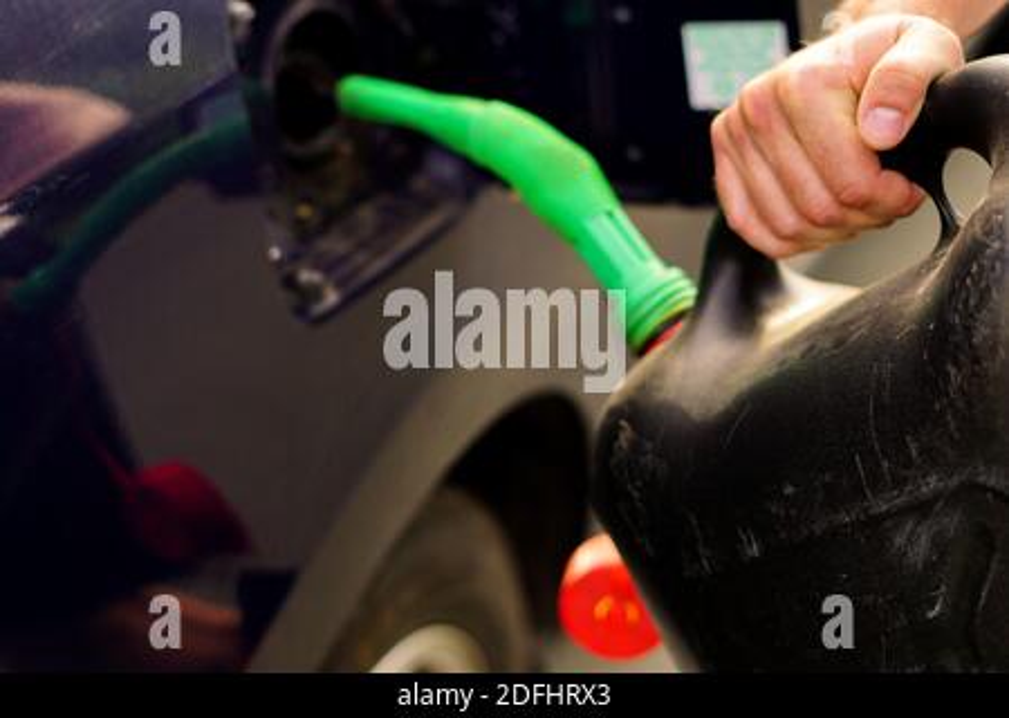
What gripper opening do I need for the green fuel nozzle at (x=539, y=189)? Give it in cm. 3.9 cm.
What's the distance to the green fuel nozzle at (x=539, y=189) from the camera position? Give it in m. 1.053 m.
